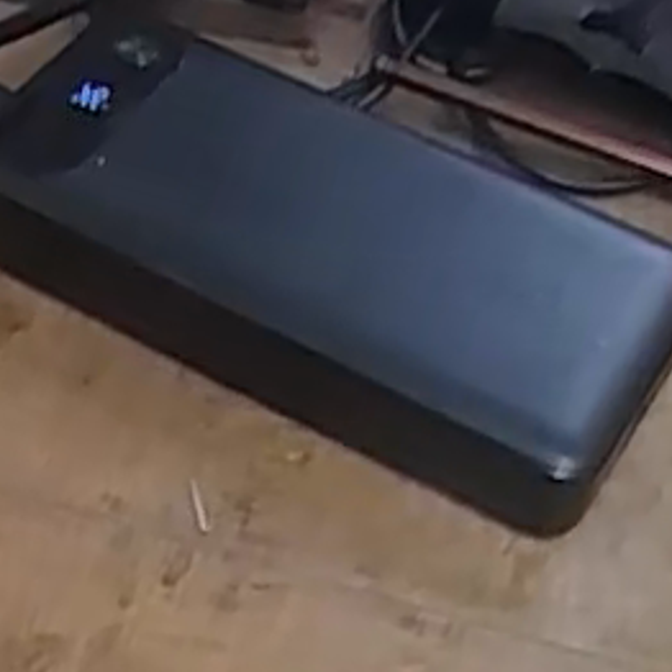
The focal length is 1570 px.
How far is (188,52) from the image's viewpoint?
36.8cm

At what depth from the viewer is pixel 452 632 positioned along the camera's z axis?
0.973ft

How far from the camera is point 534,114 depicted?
39.3cm

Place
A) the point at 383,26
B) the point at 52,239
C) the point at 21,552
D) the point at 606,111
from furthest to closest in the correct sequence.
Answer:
1. the point at 383,26
2. the point at 606,111
3. the point at 52,239
4. the point at 21,552

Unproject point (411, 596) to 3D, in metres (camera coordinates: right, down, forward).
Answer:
(0.015, 0.050, 0.302)

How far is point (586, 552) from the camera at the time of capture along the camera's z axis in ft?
1.027

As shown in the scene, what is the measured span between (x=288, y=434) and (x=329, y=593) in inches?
1.62

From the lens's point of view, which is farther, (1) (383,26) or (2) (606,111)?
(1) (383,26)

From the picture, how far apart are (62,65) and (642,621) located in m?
0.182

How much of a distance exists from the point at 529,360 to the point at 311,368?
0.044m

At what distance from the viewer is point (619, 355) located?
324 mm

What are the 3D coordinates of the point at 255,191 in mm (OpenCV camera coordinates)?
(-18, -31, 344)

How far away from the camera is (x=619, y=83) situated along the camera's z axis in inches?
15.14

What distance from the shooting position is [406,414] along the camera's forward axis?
313mm

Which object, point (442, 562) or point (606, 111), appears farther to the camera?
point (606, 111)

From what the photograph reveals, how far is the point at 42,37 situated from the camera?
14.79 inches

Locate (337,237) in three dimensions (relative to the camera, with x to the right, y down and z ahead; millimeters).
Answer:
(0, -21, 333)

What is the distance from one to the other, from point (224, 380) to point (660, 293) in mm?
94

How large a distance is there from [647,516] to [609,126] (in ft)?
0.361

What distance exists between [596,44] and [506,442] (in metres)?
0.125

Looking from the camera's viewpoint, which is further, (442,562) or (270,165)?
(270,165)

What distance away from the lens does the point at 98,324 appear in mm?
342

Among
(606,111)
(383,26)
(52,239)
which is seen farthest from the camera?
(383,26)
